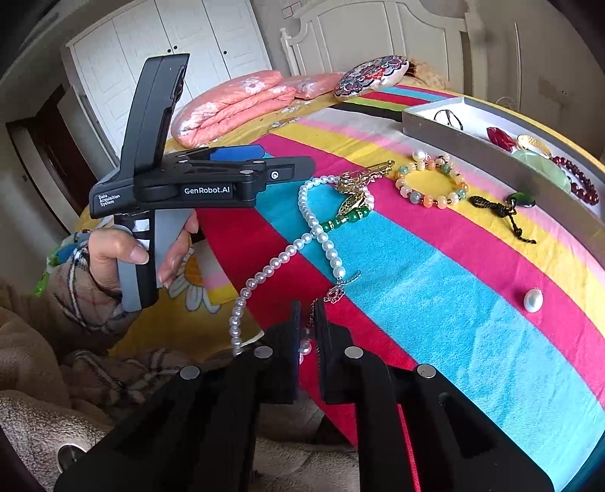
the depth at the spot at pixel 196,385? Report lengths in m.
Estimated at 0.060 meters.

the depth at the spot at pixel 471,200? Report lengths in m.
Estimated at 0.150 meters.

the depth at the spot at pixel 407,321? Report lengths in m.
Estimated at 0.112 meters.

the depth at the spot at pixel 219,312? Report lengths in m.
Estimated at 0.390 meters.

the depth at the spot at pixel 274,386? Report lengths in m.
Estimated at 0.066 meters.

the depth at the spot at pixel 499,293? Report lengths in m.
Estimated at 0.101 meters.

